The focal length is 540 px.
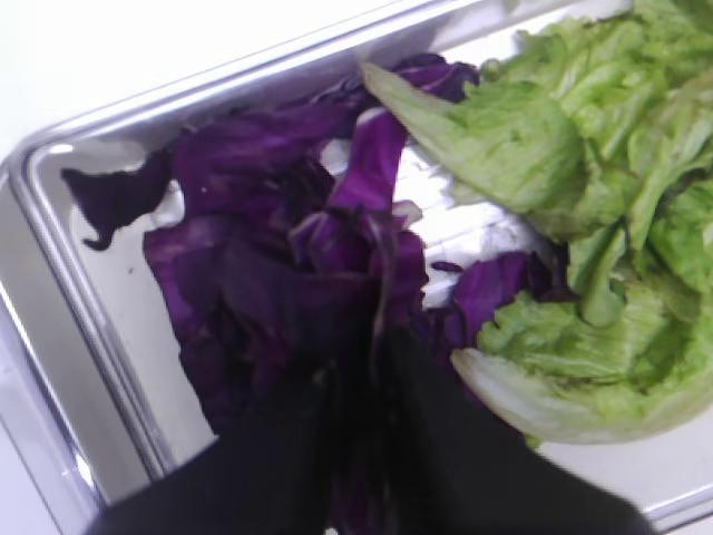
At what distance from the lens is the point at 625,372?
6.16 inches

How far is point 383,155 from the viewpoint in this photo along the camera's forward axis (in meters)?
0.146

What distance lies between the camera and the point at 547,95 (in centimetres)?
14.5

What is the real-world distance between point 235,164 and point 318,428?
7.2 cm

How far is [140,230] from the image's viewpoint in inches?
6.25

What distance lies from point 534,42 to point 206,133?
0.093 metres

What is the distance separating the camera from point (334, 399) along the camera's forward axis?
10.6cm

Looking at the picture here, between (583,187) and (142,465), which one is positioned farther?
(142,465)

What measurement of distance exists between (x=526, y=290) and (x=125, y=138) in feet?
0.386

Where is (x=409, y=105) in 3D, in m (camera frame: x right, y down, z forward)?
(0.013, -0.035, 0.141)

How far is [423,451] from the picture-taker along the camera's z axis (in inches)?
2.80

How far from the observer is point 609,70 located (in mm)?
145

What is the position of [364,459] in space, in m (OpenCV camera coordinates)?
(0.001, 0.043, 0.108)

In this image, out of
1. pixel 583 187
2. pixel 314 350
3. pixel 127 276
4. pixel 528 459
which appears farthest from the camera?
pixel 127 276

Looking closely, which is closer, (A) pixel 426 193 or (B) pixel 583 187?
(B) pixel 583 187

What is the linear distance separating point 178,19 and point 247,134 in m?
0.048

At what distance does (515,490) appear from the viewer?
0.060 meters
